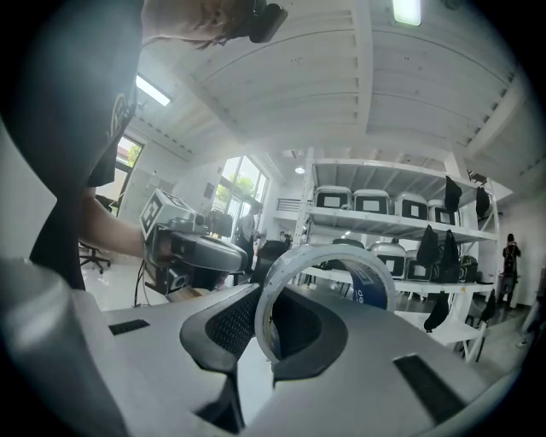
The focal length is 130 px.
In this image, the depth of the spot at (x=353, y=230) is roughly 1253mm.
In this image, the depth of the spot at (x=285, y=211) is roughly 6907mm.
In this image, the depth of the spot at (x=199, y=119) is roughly 1724mm.
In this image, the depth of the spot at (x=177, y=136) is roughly 2158mm.
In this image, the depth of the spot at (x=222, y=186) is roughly 4204mm.
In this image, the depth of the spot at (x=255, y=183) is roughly 5942mm.
